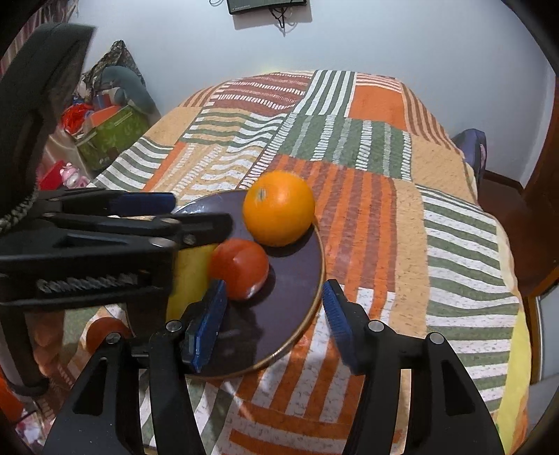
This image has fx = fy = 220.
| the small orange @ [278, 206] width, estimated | 0.060 metres |
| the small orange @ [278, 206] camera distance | 0.161 metres |
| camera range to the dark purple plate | 0.144 metres |
